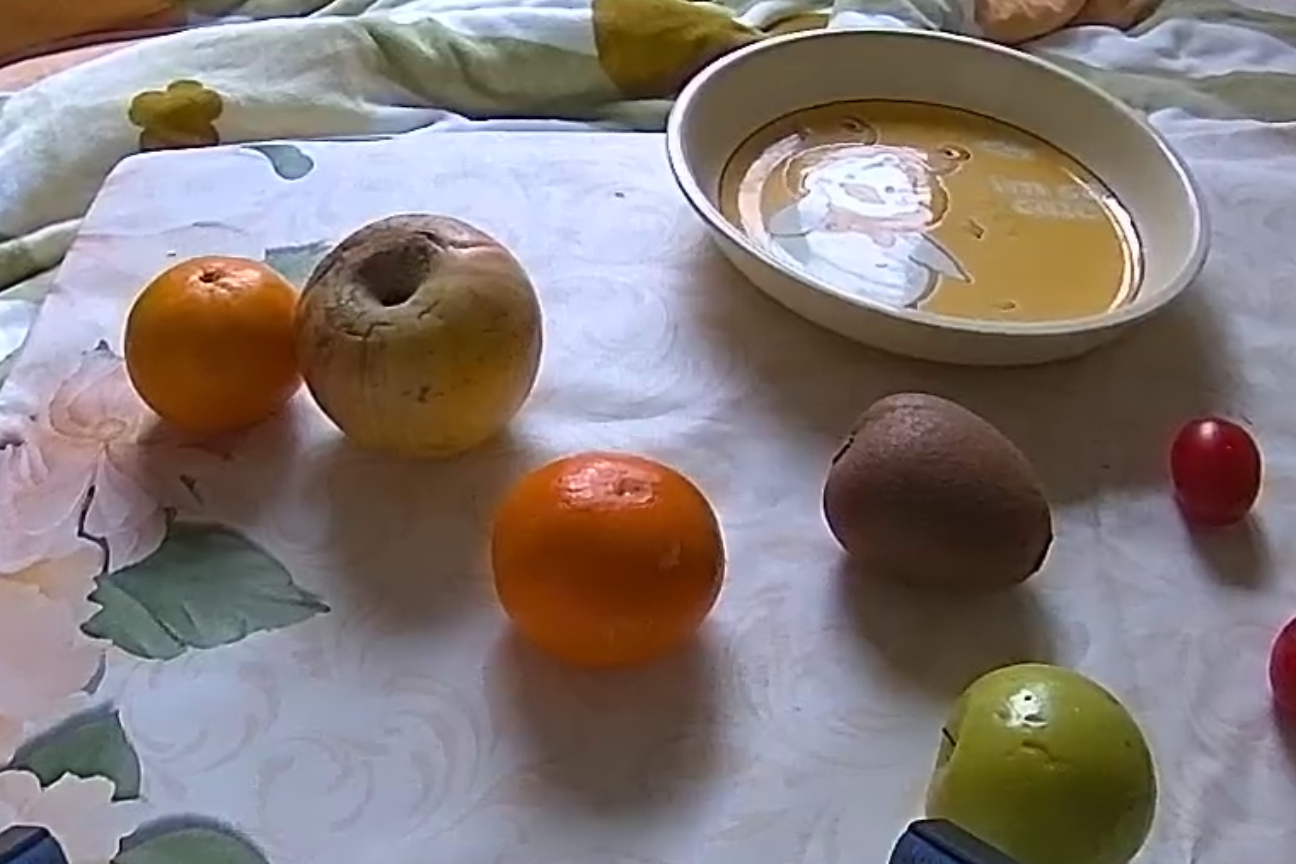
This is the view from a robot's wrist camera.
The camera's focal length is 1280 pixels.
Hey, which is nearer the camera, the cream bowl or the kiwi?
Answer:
kiwi
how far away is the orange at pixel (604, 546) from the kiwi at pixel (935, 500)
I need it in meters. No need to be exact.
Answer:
0.09
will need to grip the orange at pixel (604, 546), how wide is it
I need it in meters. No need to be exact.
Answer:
0.06
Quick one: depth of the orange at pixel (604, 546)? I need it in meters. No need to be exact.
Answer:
0.30
